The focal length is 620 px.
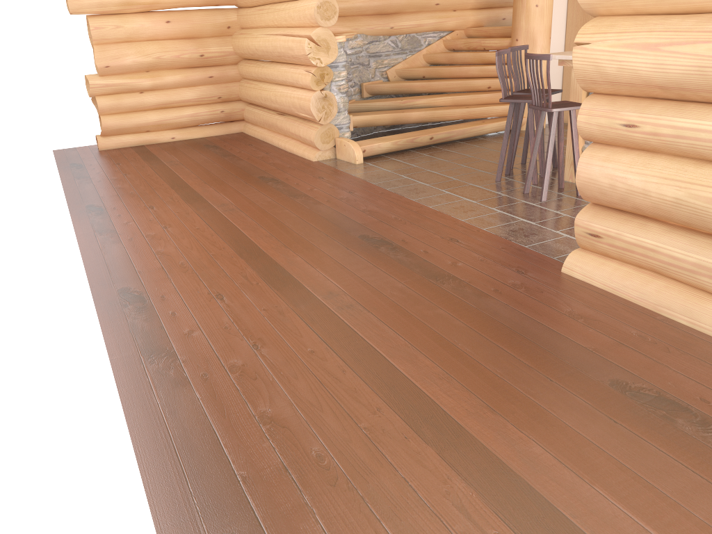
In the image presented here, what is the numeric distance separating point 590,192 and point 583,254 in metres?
0.44

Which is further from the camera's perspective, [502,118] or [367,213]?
[502,118]

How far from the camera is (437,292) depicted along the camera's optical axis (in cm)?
407

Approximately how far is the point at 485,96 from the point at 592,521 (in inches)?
304

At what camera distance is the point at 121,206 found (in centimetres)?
654

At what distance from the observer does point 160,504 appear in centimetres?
240

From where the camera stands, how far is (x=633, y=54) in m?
3.46

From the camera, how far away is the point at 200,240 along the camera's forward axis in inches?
210

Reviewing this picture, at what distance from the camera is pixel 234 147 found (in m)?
9.32

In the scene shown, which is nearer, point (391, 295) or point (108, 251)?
point (391, 295)

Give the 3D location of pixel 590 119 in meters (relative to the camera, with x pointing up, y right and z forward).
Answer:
(0.92, 1.47, 3.87)

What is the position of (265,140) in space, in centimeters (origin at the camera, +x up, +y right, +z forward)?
(196, -141, 958)

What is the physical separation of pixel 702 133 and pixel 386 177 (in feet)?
13.4

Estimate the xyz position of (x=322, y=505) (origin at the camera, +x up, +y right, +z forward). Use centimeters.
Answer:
(-91, -13, 234)

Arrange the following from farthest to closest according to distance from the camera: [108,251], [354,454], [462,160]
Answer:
[462,160]
[108,251]
[354,454]

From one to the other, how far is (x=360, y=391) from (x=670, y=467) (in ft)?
4.51

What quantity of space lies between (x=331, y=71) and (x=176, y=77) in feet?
10.9

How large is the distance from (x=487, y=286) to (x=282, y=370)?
1577mm

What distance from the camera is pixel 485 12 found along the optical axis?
32.3ft

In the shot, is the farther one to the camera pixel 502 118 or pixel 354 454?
pixel 502 118

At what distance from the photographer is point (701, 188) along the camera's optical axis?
3.28m

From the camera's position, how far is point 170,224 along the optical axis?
5.81m

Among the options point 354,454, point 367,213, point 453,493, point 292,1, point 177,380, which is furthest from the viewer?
point 292,1
